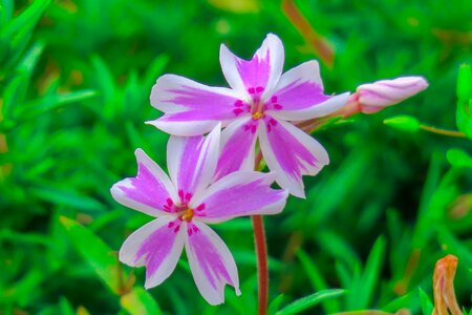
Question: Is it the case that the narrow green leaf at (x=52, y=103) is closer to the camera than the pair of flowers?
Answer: No

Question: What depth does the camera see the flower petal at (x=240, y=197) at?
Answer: 11.8 centimeters

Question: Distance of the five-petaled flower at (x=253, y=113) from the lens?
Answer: 12.2 centimeters

